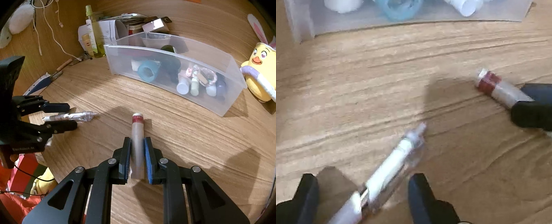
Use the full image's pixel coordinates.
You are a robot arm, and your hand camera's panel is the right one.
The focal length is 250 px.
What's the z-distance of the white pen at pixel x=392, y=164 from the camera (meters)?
roughly 0.128 meters

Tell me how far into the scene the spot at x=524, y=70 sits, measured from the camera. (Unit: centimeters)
roughly 21.1 centimeters

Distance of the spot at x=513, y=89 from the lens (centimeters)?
roughly 17.1 centimeters

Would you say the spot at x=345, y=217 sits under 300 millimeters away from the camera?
yes

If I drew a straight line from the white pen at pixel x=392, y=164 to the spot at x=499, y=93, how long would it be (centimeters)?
roughly 9.4 centimeters

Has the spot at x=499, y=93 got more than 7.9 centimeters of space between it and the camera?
yes

